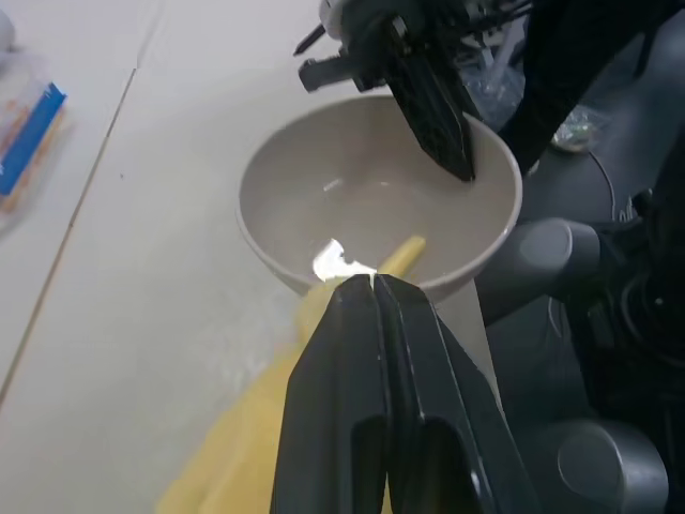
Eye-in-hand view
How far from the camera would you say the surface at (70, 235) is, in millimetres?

Approximately 337 mm

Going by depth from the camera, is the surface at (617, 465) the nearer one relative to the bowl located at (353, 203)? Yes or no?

No

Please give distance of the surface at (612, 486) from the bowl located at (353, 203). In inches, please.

Approximately 12.6 in

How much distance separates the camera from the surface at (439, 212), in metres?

Approximately 0.232 m

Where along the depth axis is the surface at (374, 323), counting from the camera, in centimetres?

Approximately 7.0 cm

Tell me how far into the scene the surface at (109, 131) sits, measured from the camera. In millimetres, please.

Approximately 410 mm

